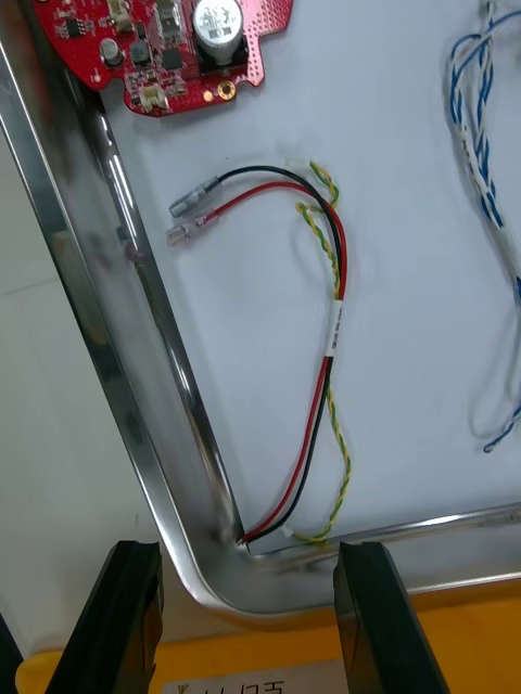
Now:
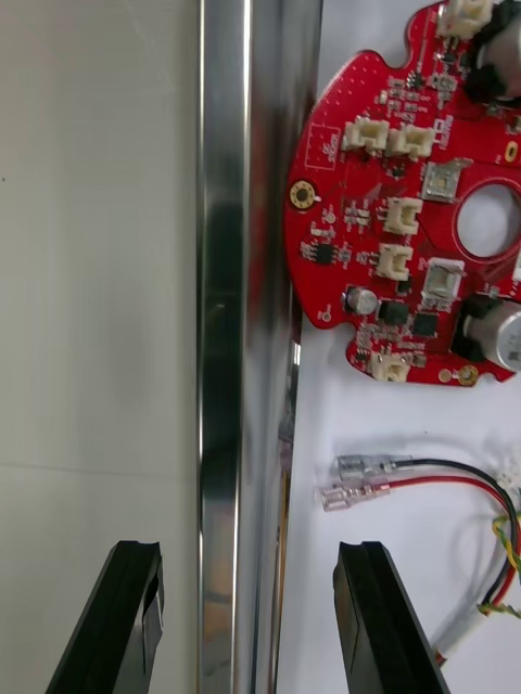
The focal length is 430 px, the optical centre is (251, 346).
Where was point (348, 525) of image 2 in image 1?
[207, 263]
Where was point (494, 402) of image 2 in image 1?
[267, 111]
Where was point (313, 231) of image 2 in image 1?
[60, 15]
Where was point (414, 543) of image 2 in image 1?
[264, 261]
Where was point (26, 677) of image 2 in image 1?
[34, 493]
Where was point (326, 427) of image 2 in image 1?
[154, 184]
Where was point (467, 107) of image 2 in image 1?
out of view
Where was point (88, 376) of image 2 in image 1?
out of view
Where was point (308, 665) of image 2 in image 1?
[233, 408]
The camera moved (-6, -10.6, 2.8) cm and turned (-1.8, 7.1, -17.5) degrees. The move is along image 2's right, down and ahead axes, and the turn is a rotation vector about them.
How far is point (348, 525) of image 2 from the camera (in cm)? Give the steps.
Match in image 1: (207, 263)
Lens distortion: small
With the camera's turn undone = (207, 263) rotated by (1.8, -7.1, 17.5) degrees = (183, 230)
Shift in y = 230 - 525 = -295 px
Pixels from centre = 230 - 346 = -116 px
Depth = (focal length * move down - pixels from centre * move ahead) / shift = (430 * (-10.6) - (-116) * 2.8) / (-295) = (-4558 - (-324.8)) / (-295) = -4233.2 / (-295) = 14.3 cm
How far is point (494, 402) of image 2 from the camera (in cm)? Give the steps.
Match in image 1: (267, 111)
Lens distortion: small
With the camera's turn undone = (267, 111) rotated by (1.8, -7.1, 17.5) degrees = (287, 103)
Shift in y = 103 - 402 = -299 px
Pixels from centre = 103 - 346 = -243 px
Depth = (focal length * move down - pixels from centre * move ahead) / shift = (430 * (-10.6) - (-243) * 2.8) / (-299) = (-4558 - (-680.4)) / (-299) = -3877.6 / (-299) = 13.0 cm
